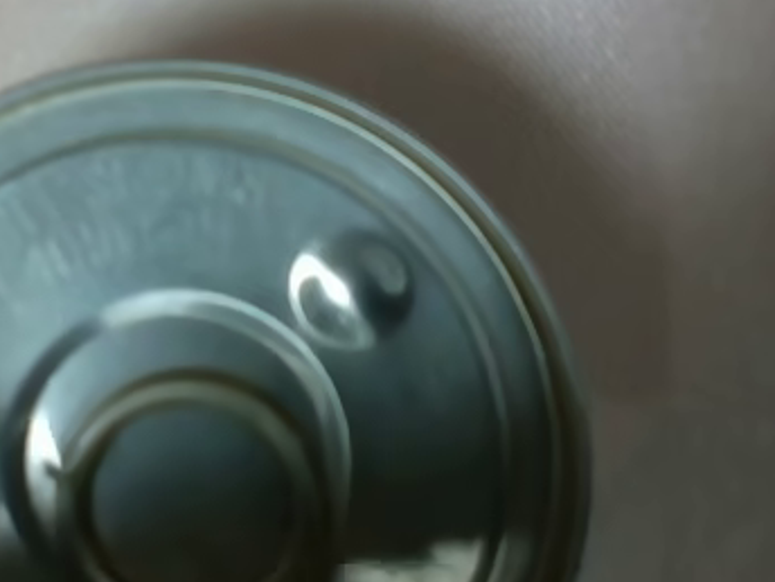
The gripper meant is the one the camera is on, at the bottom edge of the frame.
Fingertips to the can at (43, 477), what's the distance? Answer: I estimate 2.1 centimetres.
